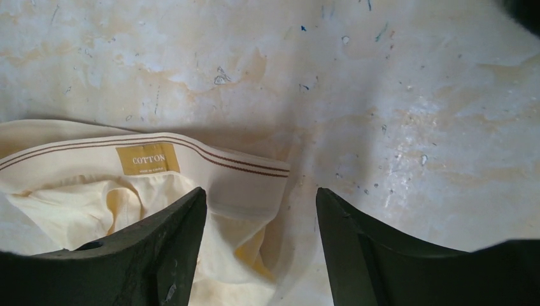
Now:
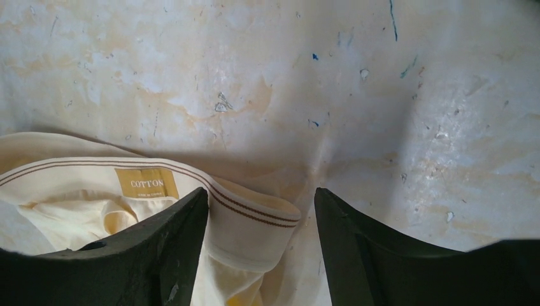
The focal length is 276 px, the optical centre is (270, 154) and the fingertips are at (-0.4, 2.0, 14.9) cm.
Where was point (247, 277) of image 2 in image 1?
[250, 226]
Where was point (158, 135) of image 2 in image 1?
[159, 112]
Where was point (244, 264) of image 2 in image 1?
[246, 215]
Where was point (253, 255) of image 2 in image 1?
[253, 205]
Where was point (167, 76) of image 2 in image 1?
[168, 55]
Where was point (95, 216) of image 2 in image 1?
[95, 198]
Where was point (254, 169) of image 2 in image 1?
[251, 135]
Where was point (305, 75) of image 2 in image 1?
[295, 45]
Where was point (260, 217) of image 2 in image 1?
[257, 170]
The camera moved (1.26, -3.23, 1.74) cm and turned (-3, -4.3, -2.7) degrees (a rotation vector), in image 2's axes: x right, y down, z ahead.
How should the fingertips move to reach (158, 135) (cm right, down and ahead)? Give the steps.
Same point in image 1: (159, 112)
Lens distortion: small
Without the rotation = (159, 112) rotated by (3, 4.3, 2.7) degrees = (184, 94)
Shift in y = 94 - 135 = -41 px
Pixels from centre = 94 - 154 = -60 px
Depth = (focal length * move down - pixels from centre * move ahead) / shift = (276 * (-3.23) - (-60) * 1.74) / (-41) = (-891.48 - (-104.4)) / (-41) = -787.08 / (-41) = 19.2 cm
Right of the camera = (x - centre x) * depth / focal length = (158 - 270) * 19.2 / 276 = -7.8 cm
Down from the camera = (y - centre y) * depth / focal length = (135 - 154) * 19.2 / 276 = -1.3 cm
Offset = (right, down, depth) - fingertips = (-7.8, -1.3, 19.2) - (-0.4, 2.0, 14.9) = (-7.4, -3.3, 4.3) cm
If I closed now, would that point be between the fingertips? no
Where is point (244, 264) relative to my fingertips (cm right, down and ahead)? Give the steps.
Same point in image 1: (246, 215)
Lens distortion: small
Without the rotation = (246, 215) rotated by (3, 4.3, 2.7) degrees = (264, 199)
Shift in y = 199 - 264 = -65 px
Pixels from centre = 199 - 154 = 45 px
Depth = (focal length * move down - pixels from centre * move ahead) / shift = (276 * (-3.23) - 45 * 1.74) / (-65) = (-891.48 - 78.3) / (-65) = -969.78 / (-65) = 14.9 cm
Right of the camera = (x - centre x) * depth / focal length = (244 - 270) * 14.9 / 276 = -1.4 cm
Down from the camera = (y - centre y) * depth / focal length = (264 - 154) * 14.9 / 276 = 5.9 cm
Offset = (right, down, depth) - fingertips = (-1.4, 5.9, 14.9) - (-0.4, 2.0, 14.9) = (-1.0, 3.9, 0.0) cm
If I closed now, would that point be between the fingertips? no
